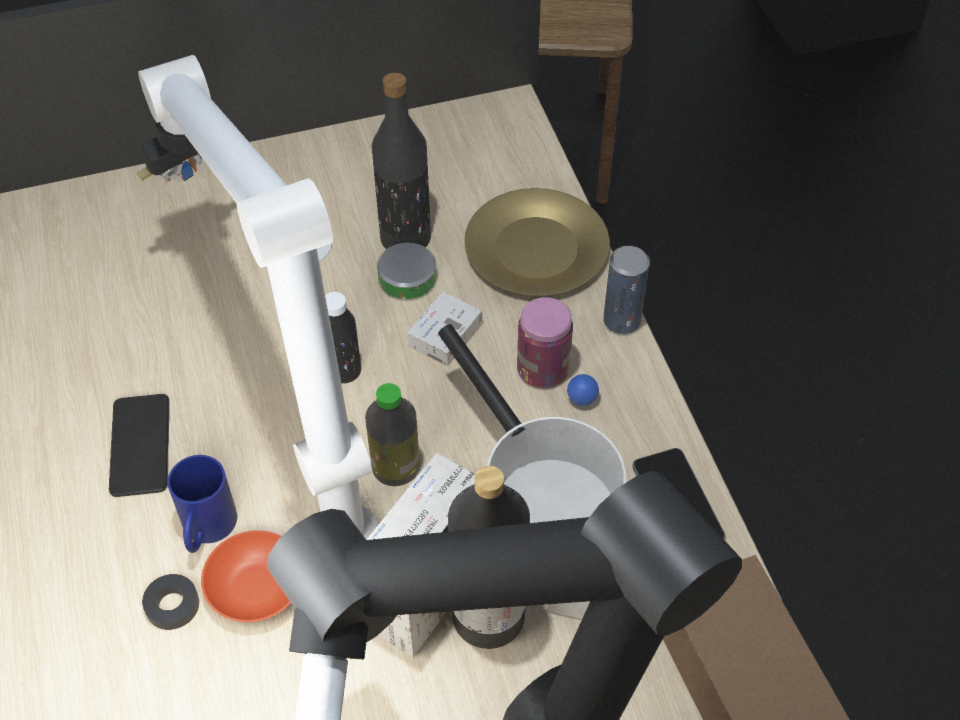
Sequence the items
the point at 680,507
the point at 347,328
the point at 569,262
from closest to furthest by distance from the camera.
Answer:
the point at 680,507 < the point at 347,328 < the point at 569,262

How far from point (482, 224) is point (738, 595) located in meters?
0.72

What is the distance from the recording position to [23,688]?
1.52m

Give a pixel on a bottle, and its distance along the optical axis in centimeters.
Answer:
(344, 337), 171.1 centimeters

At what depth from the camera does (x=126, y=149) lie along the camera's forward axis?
6.608 ft

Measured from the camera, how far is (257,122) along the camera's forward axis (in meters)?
2.05

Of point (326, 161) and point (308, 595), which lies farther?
point (326, 161)

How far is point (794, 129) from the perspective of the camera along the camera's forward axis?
3196 mm

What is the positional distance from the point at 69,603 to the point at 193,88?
25.09 inches

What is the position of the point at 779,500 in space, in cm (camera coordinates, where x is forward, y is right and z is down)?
(256.4, 58.7, 27.5)

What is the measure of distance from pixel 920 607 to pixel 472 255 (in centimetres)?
115.1

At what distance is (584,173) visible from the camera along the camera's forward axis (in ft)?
10.20

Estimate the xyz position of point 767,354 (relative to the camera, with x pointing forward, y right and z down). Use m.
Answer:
(2.780, 0.611, -0.012)

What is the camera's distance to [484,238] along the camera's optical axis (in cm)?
193.5

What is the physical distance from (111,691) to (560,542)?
0.68 m

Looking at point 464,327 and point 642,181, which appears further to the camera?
point 642,181

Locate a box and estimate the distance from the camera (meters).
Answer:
(439, 317), 1.818 meters

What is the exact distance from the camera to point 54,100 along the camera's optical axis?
1.91 meters

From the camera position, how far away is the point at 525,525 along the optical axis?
1153 millimetres
